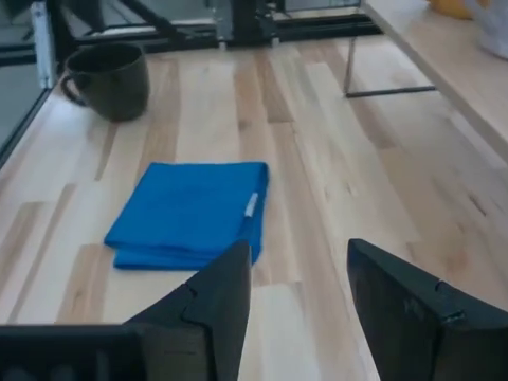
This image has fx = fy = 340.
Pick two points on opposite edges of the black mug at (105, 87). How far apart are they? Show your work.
Real span: about 11.7 cm
Edges: (105, 43), (105, 118)
Span in the image = 118 - 43 = 75 px
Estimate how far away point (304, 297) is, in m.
0.309
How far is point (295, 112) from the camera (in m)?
0.524
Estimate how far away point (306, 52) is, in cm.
67.6
